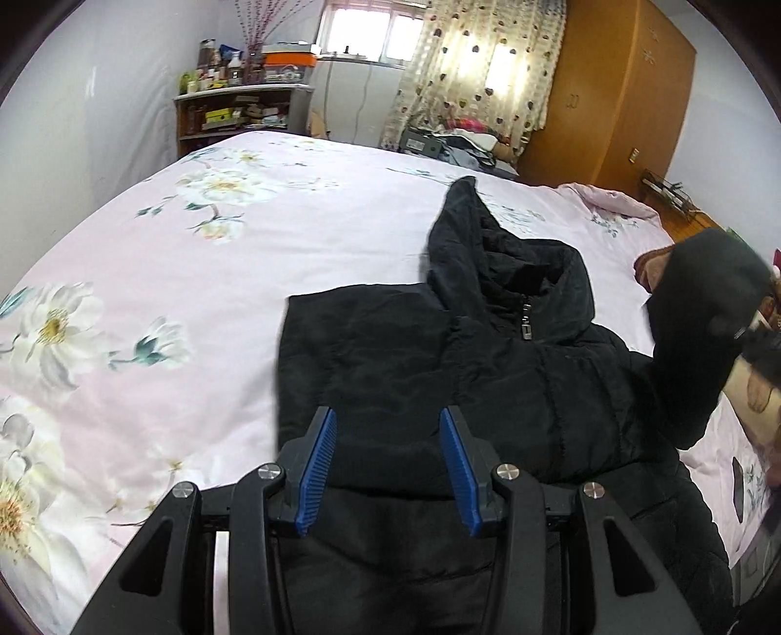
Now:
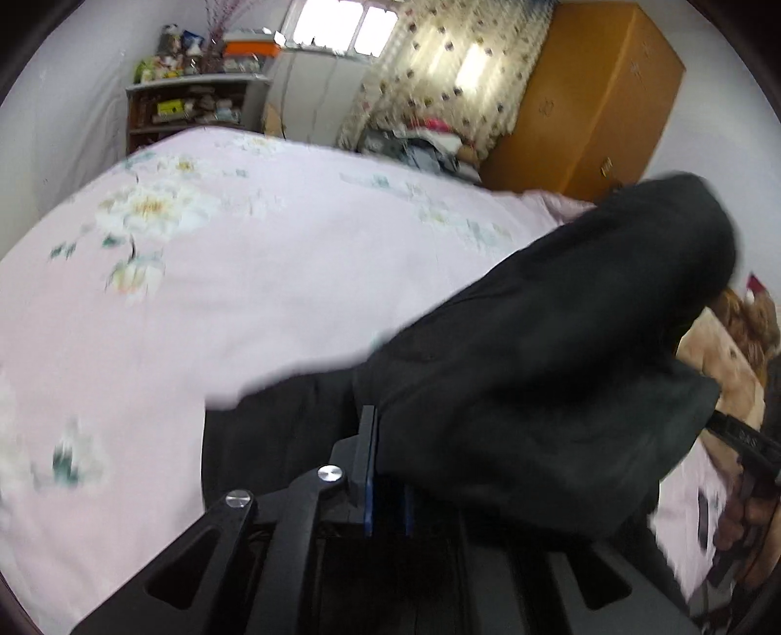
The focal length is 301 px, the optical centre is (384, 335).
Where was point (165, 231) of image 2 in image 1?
[241, 200]
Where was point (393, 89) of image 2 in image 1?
[428, 92]
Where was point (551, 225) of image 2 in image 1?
[583, 212]
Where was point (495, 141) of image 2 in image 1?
[529, 137]
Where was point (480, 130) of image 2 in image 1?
[514, 127]
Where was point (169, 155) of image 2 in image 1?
[232, 149]
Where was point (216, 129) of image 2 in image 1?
[267, 132]
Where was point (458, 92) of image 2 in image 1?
[489, 92]
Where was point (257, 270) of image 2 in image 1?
[323, 228]
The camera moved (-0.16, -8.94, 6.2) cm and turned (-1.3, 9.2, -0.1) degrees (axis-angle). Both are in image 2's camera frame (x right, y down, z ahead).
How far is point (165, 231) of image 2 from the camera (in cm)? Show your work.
Same point in image 1: (241, 200)
Lens distortion: too large to triangulate
Depth by eye ≈ 30.9 cm
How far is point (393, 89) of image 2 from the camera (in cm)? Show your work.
Same point in image 1: (428, 92)
Lens distortion: too large to triangulate
Depth by eye ≈ 128.7 cm
